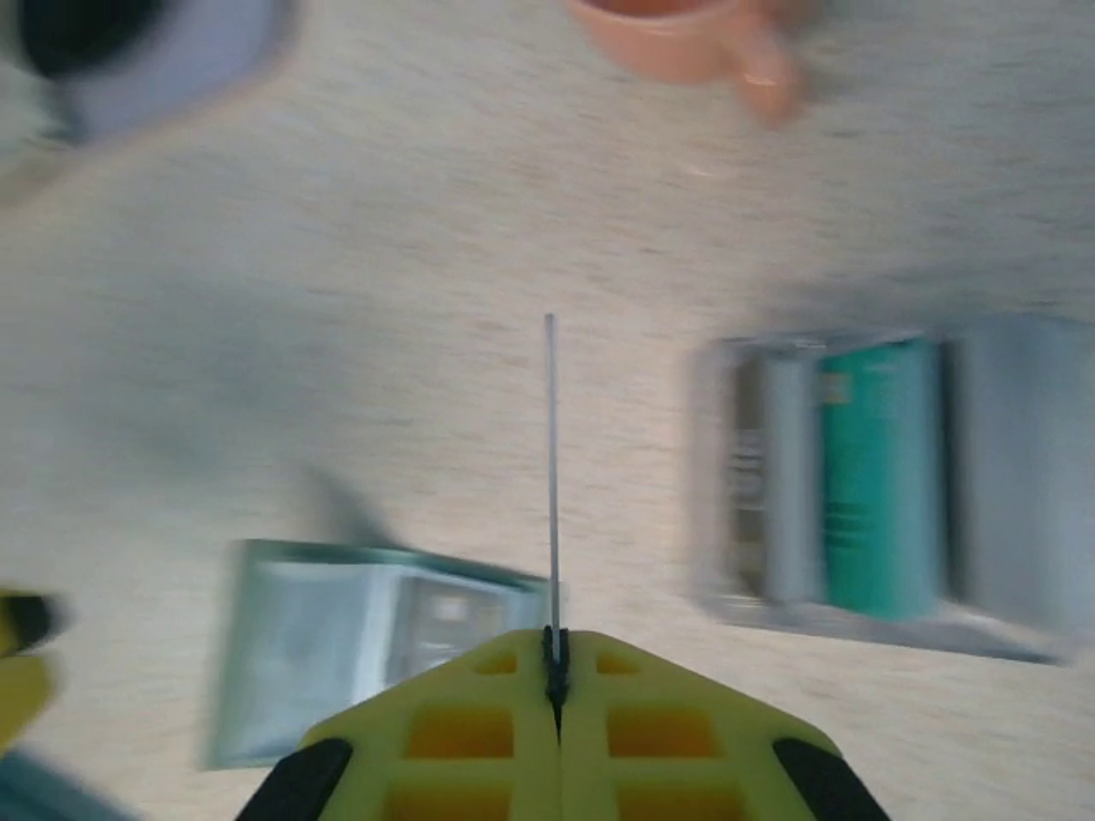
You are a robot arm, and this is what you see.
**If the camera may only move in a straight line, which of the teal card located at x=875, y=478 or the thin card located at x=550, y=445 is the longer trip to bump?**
The thin card

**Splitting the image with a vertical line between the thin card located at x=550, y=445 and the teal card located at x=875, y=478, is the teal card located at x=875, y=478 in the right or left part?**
Right

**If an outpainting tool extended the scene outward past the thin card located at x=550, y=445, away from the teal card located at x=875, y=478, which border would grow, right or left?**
Left

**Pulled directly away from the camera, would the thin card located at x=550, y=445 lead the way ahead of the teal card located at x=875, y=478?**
Yes

